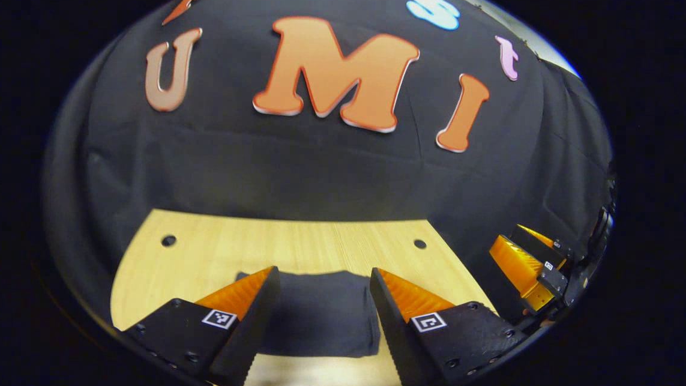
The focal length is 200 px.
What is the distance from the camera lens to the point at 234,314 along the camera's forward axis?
7.0 cm

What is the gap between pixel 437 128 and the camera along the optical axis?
1.437ft

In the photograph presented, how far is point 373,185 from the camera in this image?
560 mm

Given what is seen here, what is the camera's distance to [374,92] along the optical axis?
1.225 feet

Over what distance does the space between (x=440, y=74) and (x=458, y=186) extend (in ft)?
1.287

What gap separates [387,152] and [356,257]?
34.9cm

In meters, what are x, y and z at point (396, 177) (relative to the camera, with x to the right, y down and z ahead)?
(0.156, -0.051, 0.542)

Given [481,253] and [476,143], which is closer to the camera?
[476,143]

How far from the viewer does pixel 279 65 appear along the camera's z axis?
0.956 ft

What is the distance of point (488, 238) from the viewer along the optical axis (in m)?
0.761

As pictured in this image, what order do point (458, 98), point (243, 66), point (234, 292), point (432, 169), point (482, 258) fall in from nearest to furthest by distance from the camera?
1. point (234, 292)
2. point (243, 66)
3. point (458, 98)
4. point (432, 169)
5. point (482, 258)

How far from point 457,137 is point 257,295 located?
0.565m

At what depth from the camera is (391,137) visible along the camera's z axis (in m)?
0.462

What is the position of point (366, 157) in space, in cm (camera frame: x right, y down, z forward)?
(6.2, -10.5, 49.2)

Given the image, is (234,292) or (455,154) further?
(455,154)

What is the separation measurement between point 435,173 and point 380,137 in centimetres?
21.5

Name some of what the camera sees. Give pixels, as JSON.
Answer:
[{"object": "table", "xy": [196, 254]}, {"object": "jeans", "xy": [319, 314]}]

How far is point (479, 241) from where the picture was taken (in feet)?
2.626
